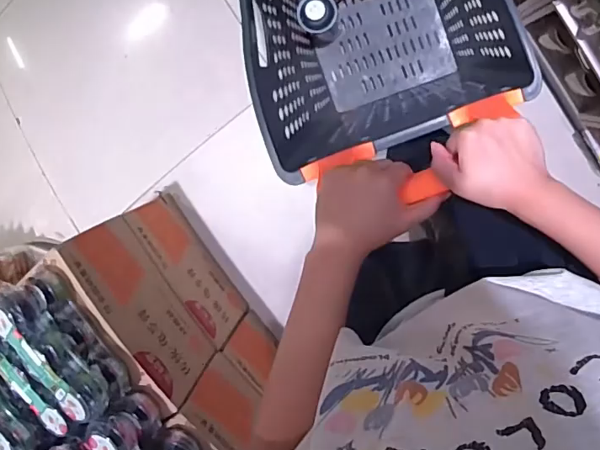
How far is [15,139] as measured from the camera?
1537mm

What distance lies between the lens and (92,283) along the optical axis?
96.6 cm

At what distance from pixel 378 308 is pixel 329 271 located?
0.103 m

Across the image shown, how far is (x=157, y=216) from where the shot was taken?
4.351 ft

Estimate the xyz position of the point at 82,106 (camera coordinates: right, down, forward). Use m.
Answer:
(-0.694, -0.323, 1.476)

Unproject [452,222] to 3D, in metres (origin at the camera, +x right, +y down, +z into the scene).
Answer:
(0.160, -0.002, 0.528)

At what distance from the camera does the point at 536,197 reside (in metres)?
0.394

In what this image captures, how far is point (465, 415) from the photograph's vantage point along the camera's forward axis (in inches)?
9.59

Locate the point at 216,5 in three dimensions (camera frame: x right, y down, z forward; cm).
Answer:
(-26.8, -60.3, 137.8)

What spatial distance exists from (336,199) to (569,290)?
0.204 meters

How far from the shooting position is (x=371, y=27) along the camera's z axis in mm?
1169

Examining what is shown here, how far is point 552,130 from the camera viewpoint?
4.040 feet

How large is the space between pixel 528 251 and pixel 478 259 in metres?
0.048

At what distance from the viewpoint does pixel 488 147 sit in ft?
1.351

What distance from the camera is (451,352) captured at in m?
0.334
